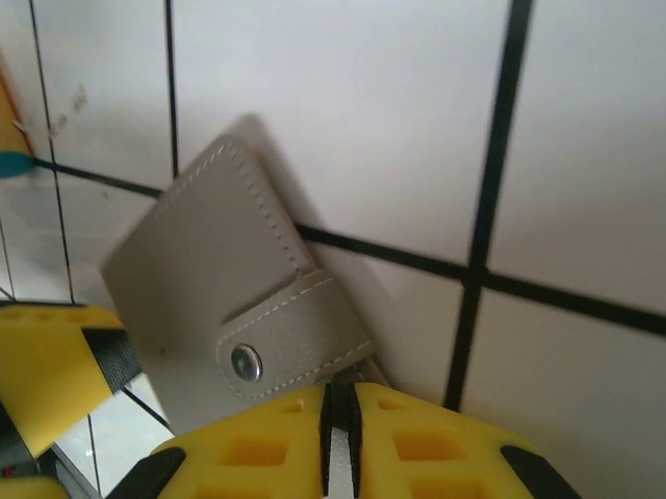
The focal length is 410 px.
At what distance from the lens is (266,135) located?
105mm

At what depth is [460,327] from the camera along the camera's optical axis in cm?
8.4

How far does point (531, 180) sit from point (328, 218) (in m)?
0.045

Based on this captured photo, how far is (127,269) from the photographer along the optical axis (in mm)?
131

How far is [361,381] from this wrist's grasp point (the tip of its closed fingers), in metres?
0.007

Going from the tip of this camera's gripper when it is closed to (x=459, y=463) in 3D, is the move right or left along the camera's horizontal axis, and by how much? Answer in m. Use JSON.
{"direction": "right", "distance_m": 0.017}

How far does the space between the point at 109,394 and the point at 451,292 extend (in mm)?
137

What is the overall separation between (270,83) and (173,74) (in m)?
0.042

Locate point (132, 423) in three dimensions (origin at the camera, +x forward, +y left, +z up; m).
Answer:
(0.197, 0.097, -0.082)

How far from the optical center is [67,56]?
162 millimetres

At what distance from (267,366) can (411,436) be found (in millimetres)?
40

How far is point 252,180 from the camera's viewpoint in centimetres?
9.8

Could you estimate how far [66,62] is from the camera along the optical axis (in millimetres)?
164

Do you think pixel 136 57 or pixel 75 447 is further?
pixel 75 447

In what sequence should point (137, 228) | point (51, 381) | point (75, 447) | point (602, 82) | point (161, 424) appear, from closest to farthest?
point (602, 82) → point (137, 228) → point (51, 381) → point (161, 424) → point (75, 447)

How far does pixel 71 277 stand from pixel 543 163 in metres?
0.219

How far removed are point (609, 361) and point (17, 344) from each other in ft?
0.572

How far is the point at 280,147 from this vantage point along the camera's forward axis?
103 mm

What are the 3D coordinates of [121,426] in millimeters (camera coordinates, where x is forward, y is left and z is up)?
(207, 108, -88)

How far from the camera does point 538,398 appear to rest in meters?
0.077

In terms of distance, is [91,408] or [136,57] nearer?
[136,57]

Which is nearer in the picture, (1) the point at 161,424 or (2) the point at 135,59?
(2) the point at 135,59

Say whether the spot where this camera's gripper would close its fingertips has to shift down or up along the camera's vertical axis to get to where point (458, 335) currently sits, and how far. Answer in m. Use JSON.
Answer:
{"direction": "up", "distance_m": 0.018}

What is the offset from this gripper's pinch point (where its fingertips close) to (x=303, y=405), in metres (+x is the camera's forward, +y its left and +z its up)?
(-0.014, 0.008, 0.005)

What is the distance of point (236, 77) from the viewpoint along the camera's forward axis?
10.8 centimetres

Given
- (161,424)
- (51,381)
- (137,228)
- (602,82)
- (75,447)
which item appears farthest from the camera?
(75,447)

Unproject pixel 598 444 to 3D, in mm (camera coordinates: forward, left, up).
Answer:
(72, -47, -34)
